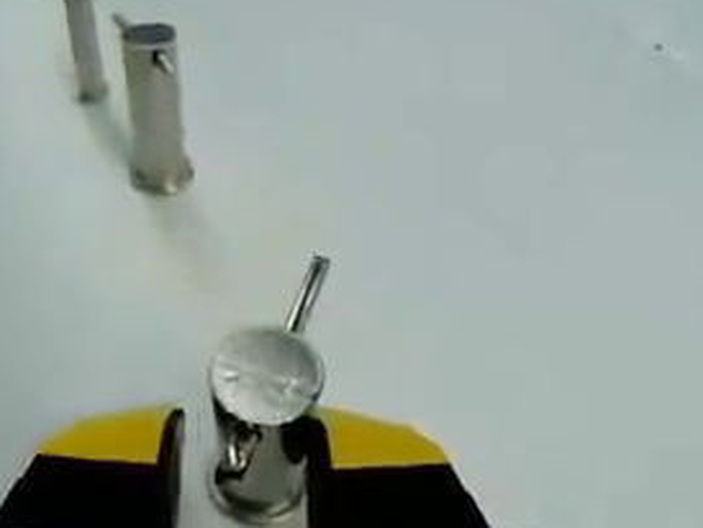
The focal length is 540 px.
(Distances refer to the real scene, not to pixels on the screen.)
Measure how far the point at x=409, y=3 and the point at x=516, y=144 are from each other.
16.8 cm
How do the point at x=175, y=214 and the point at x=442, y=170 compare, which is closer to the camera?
the point at x=175, y=214
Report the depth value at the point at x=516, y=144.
25.5 cm
